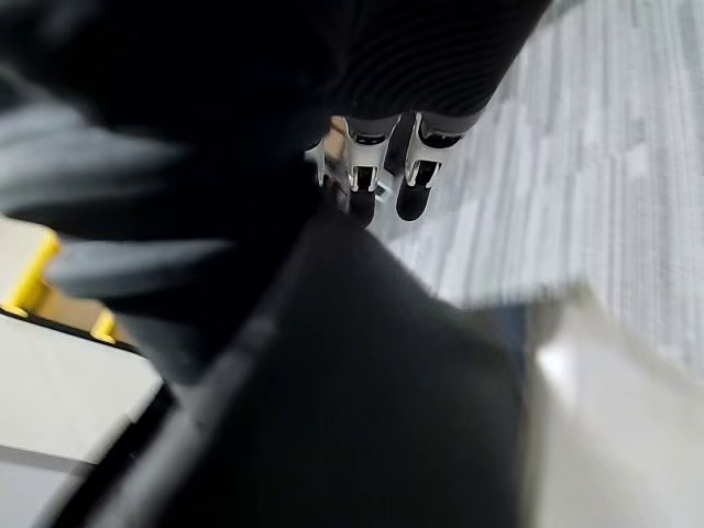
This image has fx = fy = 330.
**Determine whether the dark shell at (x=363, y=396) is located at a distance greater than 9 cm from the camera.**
No.

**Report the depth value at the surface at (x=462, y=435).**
11.0 cm.

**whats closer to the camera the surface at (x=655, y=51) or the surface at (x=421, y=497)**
The surface at (x=421, y=497).

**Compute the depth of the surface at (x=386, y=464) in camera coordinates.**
7.7 cm.

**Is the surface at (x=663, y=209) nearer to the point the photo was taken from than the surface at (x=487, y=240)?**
Yes.

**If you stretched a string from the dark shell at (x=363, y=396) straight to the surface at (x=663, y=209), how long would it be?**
81.1 cm.

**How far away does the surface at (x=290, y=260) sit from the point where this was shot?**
6.9 cm.

